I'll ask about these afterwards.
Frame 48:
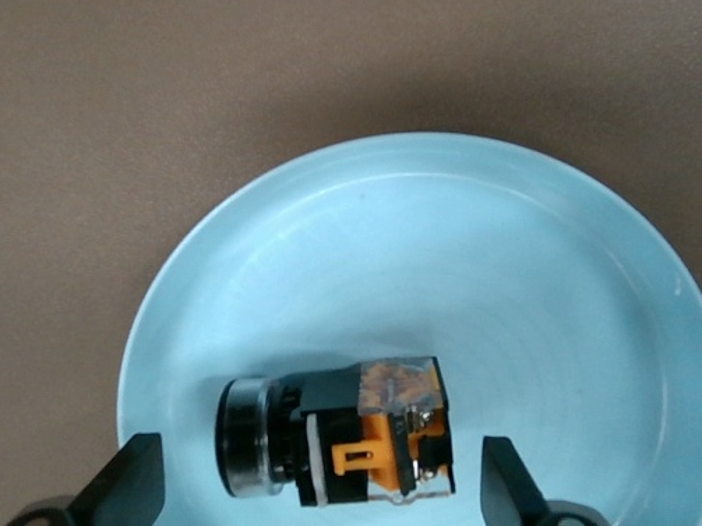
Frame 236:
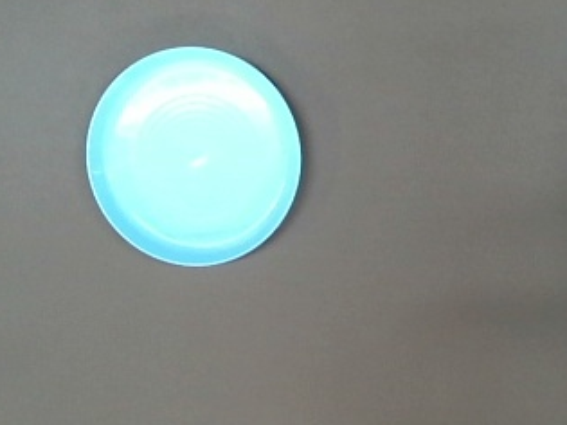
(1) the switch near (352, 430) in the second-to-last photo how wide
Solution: The switch near (352, 430) in the second-to-last photo measures 1.5 inches across.
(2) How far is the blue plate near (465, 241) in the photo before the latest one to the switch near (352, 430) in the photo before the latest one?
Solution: The 3D distance between the blue plate near (465, 241) in the photo before the latest one and the switch near (352, 430) in the photo before the latest one comes to 2.5 inches.
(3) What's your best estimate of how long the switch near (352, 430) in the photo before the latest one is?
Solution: At its longest, the switch near (352, 430) in the photo before the latest one measures roughly 2.6 inches.
